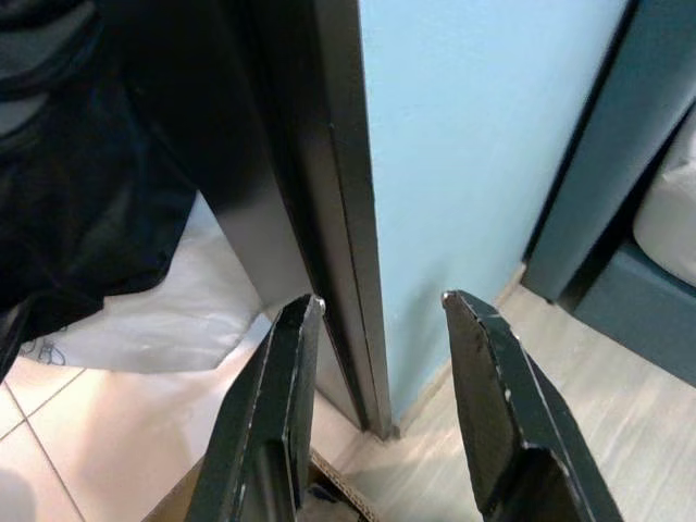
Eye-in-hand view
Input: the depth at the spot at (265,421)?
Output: 69 mm
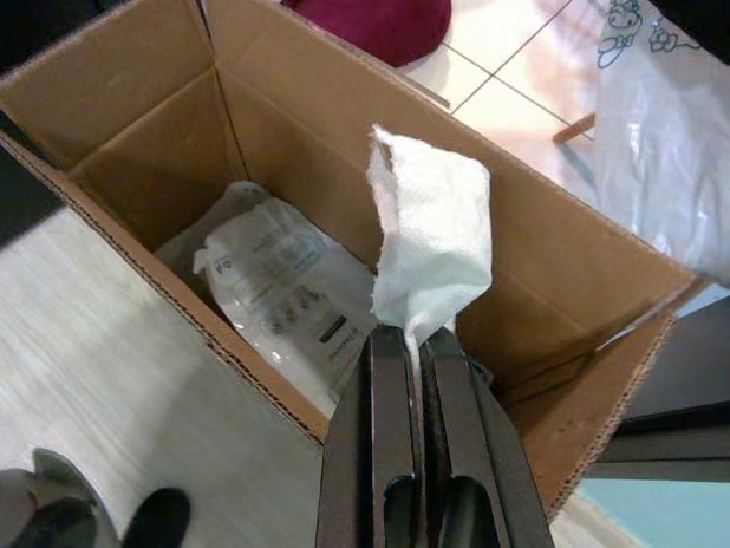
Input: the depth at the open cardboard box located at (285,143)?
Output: 457 mm
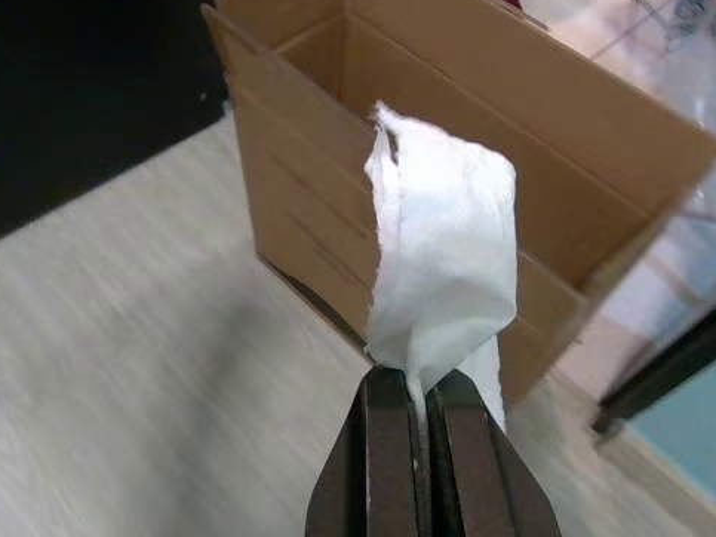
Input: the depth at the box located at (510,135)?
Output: 595 mm
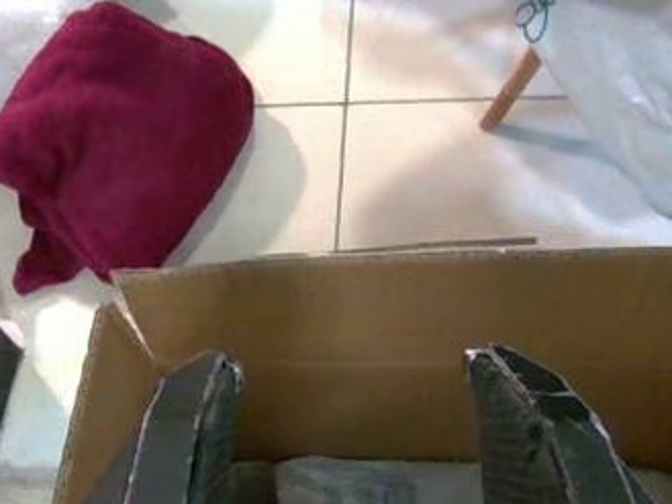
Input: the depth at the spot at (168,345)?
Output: 491 mm
